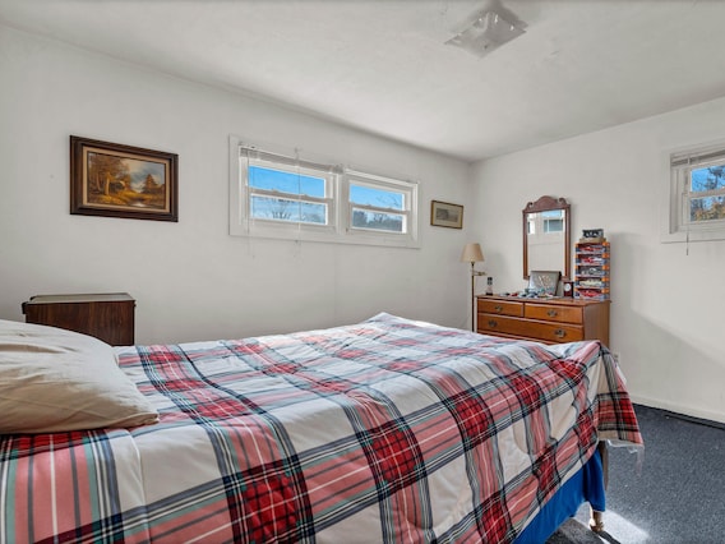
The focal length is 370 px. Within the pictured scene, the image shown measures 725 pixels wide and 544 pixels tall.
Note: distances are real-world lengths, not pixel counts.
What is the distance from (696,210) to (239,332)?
3818mm

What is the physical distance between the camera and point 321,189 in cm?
334

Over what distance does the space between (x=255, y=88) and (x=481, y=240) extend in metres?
2.97

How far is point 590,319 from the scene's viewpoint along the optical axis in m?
3.10

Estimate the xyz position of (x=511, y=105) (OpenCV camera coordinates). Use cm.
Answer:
(120, -134, 291)

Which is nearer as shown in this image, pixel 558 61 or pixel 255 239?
pixel 558 61

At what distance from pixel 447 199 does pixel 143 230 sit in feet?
10.2

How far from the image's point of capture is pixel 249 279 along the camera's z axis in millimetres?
2908

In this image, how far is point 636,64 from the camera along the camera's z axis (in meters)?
2.29

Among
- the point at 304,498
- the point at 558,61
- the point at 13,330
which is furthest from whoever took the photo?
the point at 558,61

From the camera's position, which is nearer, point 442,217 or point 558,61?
point 558,61

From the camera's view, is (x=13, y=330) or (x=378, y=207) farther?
(x=378, y=207)

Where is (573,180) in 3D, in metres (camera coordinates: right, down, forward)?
(2.12, -0.91, 3.61)

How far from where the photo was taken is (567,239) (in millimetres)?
3628

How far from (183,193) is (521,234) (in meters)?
3.32

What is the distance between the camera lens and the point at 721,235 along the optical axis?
2767mm

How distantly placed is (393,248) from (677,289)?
248cm

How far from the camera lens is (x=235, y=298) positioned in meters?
2.84

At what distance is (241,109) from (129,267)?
141 cm

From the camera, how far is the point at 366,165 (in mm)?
3600

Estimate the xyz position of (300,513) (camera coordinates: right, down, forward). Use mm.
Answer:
(-129, 507, 778)

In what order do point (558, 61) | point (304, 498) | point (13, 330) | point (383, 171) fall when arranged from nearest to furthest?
point (304, 498)
point (13, 330)
point (558, 61)
point (383, 171)

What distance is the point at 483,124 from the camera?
3312mm
